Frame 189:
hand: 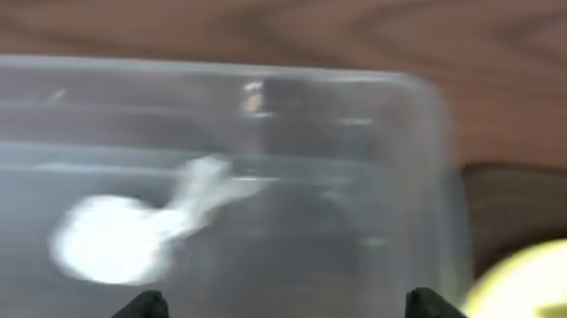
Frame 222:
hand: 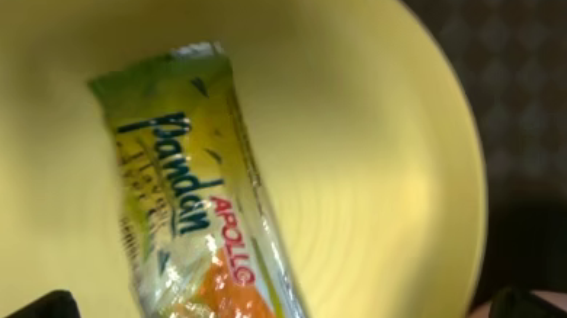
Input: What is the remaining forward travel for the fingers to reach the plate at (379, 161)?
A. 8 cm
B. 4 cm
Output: A
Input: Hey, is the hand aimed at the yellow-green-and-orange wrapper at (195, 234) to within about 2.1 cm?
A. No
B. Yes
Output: A
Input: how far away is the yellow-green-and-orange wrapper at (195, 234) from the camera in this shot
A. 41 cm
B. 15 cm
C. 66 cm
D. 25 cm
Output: B
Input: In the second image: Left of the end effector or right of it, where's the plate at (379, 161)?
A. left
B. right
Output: B
